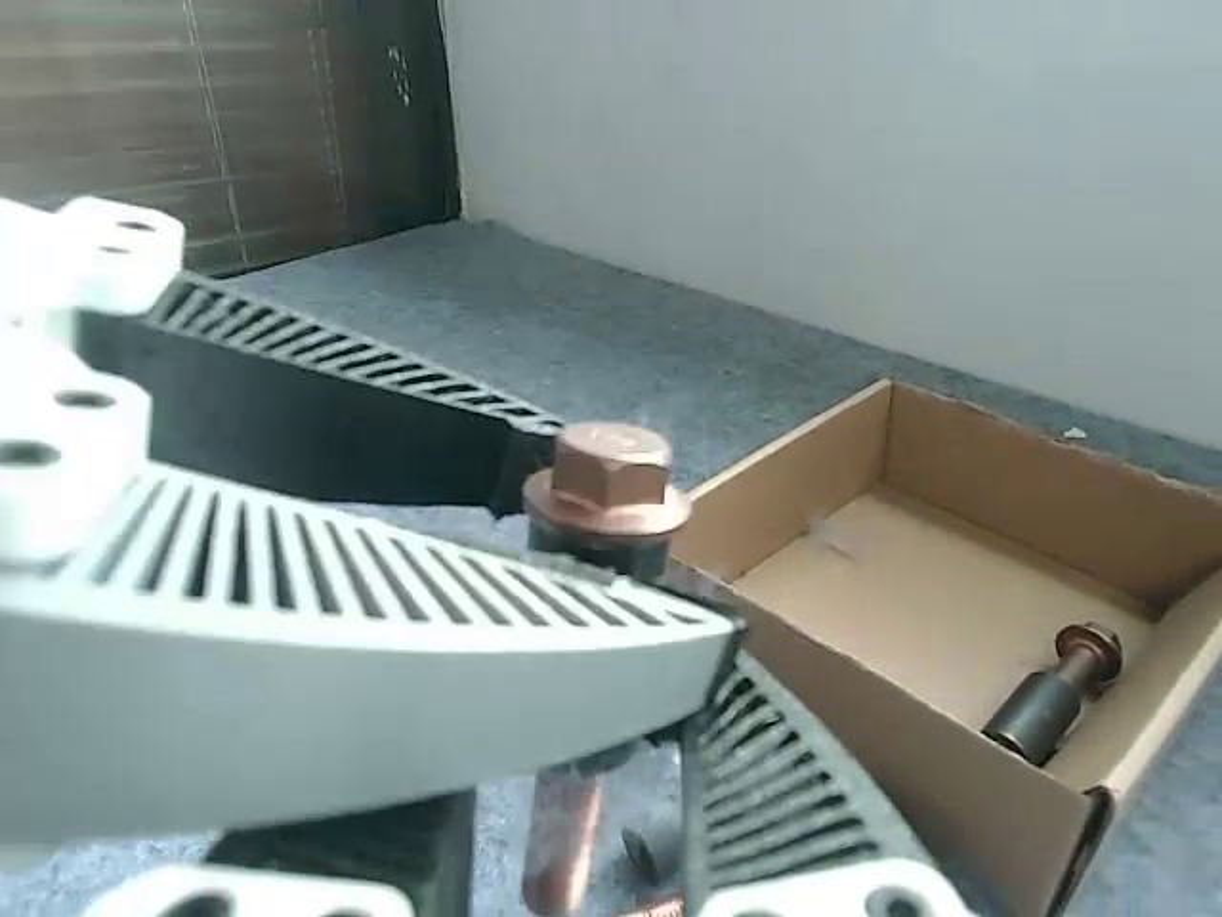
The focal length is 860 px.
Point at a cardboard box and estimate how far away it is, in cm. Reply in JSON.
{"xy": [965, 535], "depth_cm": 35.5}
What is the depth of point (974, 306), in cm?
47.2
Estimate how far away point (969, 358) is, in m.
0.486
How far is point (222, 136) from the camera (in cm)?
66.7
